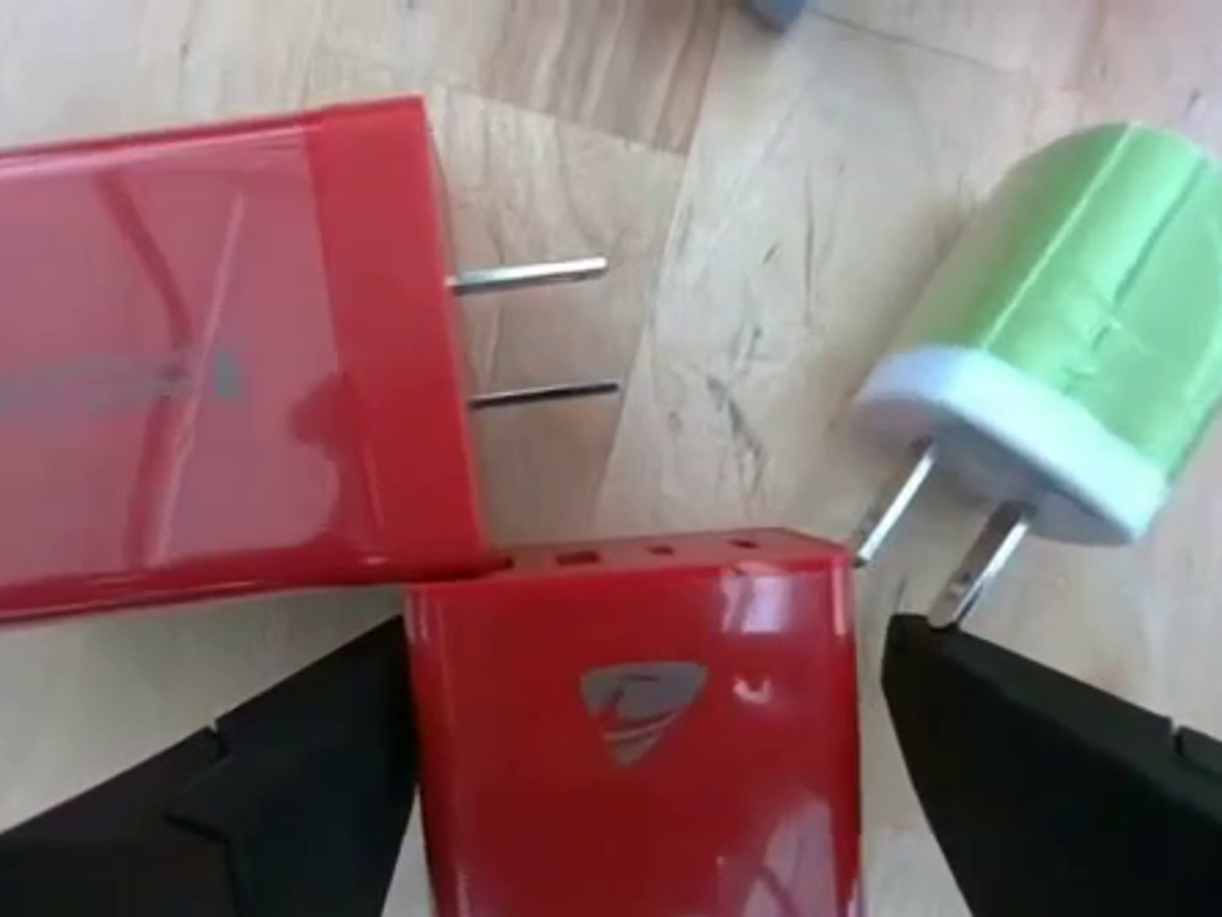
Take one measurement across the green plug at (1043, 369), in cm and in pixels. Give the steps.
Real span ≈ 3.1 cm
Edge pixels: (927, 292), (1185, 464)
Span in the image = √((1185 − 927)² + (464 − 292)²) = 310 px
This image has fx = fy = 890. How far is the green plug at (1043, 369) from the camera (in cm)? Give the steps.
Depth = focal length × real span ÷ span in the image = 890 × 3.1 ÷ 310 = 8.9 cm
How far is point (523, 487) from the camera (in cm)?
11.1
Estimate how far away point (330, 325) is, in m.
0.080
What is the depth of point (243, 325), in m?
0.080
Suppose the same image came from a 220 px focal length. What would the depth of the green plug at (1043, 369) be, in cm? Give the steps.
Depth = focal length × real span ÷ span in the image = 220 × 3.1 ÷ 310 = 2.2 cm
